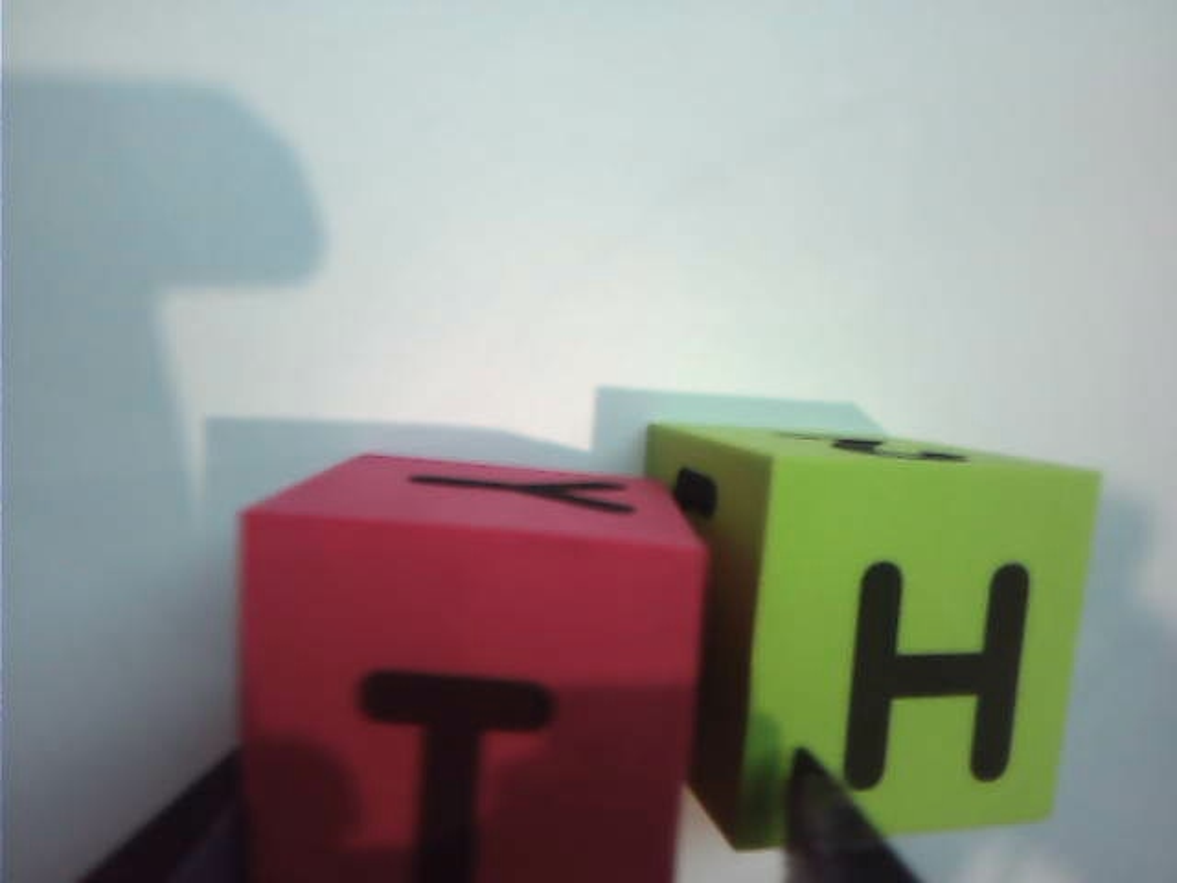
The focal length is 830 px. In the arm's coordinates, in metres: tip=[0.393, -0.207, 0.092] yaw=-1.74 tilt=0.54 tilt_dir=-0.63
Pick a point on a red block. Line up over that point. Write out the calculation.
Red block: pixel (471, 635)
Going straight down, the gripper lands at: (522, 778)
Offset right in the picture ≈ -0.007 m
Offset up in the picture ≈ 0.018 m
Picture right, in the arm's axes = (cos(yaw), sin(yaw)) = (cos(-1.74), sin(-1.74)) = (-0.168, -0.986)
Picture up, in the arm's axes = (-sin(yaw), cos(yaw)) = (0.986, -0.168)
Move = offset right · picture right + offset up · picture up = -0.007 · (-0.168, -0.986) + 0.018 · (0.986, -0.168) = (0.019, 0.004) m
Goal = tip + move = (0.393, -0.207) + (0.019, 0.004) = (0.412, -0.203) m
Distance to move = √(0.019² + 0.004²) = 0.019 m
Lined up already (within 0.02 m)? 0.019 < 0.02, so yes
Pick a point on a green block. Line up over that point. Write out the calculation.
Green block: pixel (896, 589)
Going straight down, the gripper lands at: (522, 778)
Offset right in the picture ≈ 0.048 m
Offset up in the picture ≈ 0.019 m
Picture right, in the arm's axes = (cos(yaw), sin(yaw)) = (cos(-1.74), sin(-1.74)) = (-0.168, -0.986)
Picture up, in the arm's axes = (-sin(yaw), cos(yaw)) = (0.986, -0.168)
Move = offset right · picture right + offset up · picture up = 0.048 · (-0.168, -0.986) + 0.019 · (0.986, -0.168) = (0.011, -0.051) m
Goal = tip + move = (0.393, -0.207) + (0.011, -0.051) = (0.404, -0.258) m
Distance to move = √(0.011² + (-0.051)²) = 0.052 m
Lined up already (within 0.02 m)? 0.052 ≥ 0.02, so no
